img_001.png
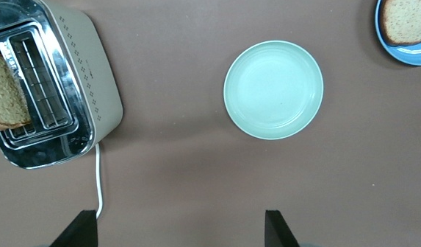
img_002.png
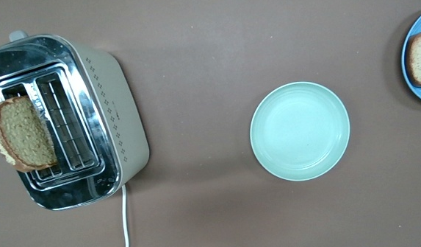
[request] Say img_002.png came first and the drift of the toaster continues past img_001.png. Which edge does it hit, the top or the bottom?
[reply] The top
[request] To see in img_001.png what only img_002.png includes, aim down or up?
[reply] Up
